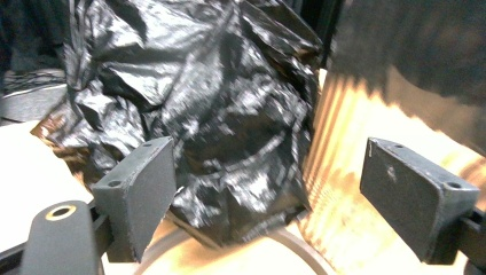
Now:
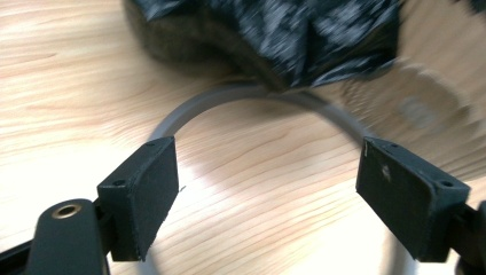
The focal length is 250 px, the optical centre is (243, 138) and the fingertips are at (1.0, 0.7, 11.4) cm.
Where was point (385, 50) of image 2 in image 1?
[296, 205]
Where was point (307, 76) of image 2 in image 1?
[233, 238]
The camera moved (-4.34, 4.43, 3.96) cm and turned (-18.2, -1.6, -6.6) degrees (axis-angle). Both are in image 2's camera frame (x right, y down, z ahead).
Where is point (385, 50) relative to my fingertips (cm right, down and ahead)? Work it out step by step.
Same point in image 1: (296, 205)
Lens distortion: small
With the camera's turn undone = (296, 205) rotated by (18.2, 1.6, 6.6) degrees = (298, 130)
Parallax in x = 298 - 385 = -87 px
Pixels from centre = 298 - 243 = 55 px
Depth = (focal length * move right - pixels from centre * move ahead) / parallax = (250 * (-4.34) - 55 * 3.96) / (-87) = (-1085 - 217.8) / (-87) = -1302.8 / (-87) = 15.0 cm
Right of the camera = (x - centre x) * depth / focal length = (385 - 243) * 15.0 / 250 = 8.5 cm
Down from the camera = (y - centre y) * depth / focal length = (50 - 138) * 15.0 / 250 = -5.3 cm
Offset = (right, down, depth) - fingertips = (8.5, -5.3, 15.0) - (1.0, 0.7, 11.4) = (7.5, -6.0, 3.6) cm
Would closing now pinch that exact spot? no
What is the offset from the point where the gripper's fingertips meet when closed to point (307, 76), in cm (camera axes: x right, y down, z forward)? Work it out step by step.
Same point in image 1: (233, 238)
Lens distortion: small
With the camera's turn undone = (233, 238) rotated by (18.2, 1.6, 6.6) degrees = (234, 153)
Parallax in y = 153 - 76 = 77 px
Pixels from centre = 153 - 138 = 15 px
Depth = (focal length * move down - pixels from centre * move ahead) / parallax = (250 * 4.43 - 15 * 3.96) / 77 = (1107.5 - 59.4) / 77 = 1048.1 / 77 = 13.6 cm
Right of the camera = (x - centre x) * depth / focal length = (307 - 243) * 13.6 / 250 = 3.5 cm
Down from the camera = (y - centre y) * depth / focal length = (76 - 138) * 13.6 / 250 = -3.4 cm
Offset = (right, down, depth) - fingertips = (3.5, -3.4, 13.6) - (1.0, 0.7, 11.4) = (2.5, -4.1, 2.2) cm
Would closing now pinch that exact spot? no
